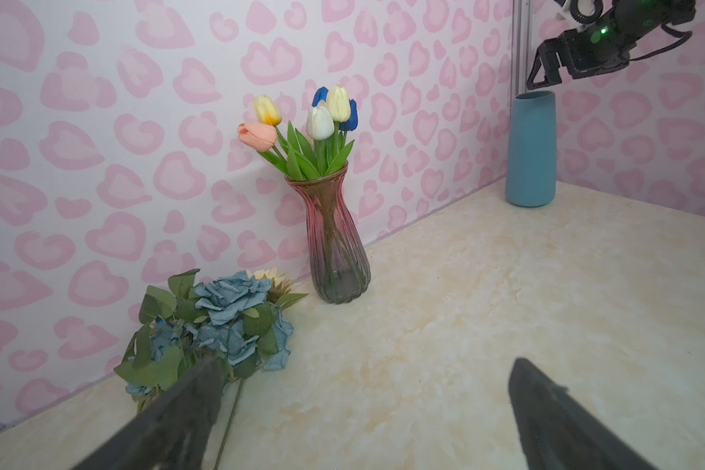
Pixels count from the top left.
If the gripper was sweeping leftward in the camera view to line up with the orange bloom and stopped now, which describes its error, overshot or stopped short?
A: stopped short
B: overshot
A
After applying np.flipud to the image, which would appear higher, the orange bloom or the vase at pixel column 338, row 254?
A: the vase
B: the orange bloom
A
